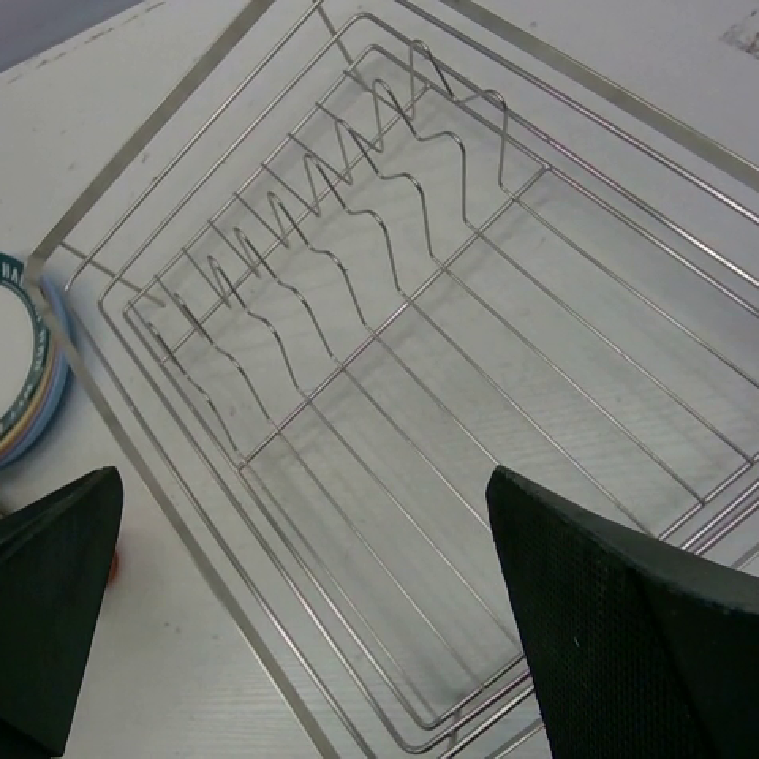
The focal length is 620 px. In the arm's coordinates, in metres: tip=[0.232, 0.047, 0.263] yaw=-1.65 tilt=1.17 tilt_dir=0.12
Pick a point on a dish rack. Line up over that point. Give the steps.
Dish rack: at (416, 268)
Going straight down, the gripper lands at: (482, 513)
Error right in the picture ≈ -0.033 m
Error up in the picture ≈ 0.162 m
Picture right, in the arm's axes = (cos(yaw), sin(yaw)) = (cos(-1.65), sin(-1.65)) = (-0.079, -0.997)
Picture up, in the arm's axes = (-sin(yaw), cos(yaw)) = (0.997, -0.079)
Move = error right * picture right + error up * picture up = -0.033 * (-0.079, -0.997) + 0.162 * (0.997, -0.079) = (0.164, 0.020) m
Target = tip + move = (0.232, 0.047) + (0.164, 0.020) = (0.396, 0.067) m
Distance to move = sqrt(0.164^2 + 0.020^2) = 0.165 m
Already lined up (within 0.02 m)? 0.165 >= 0.02, so no
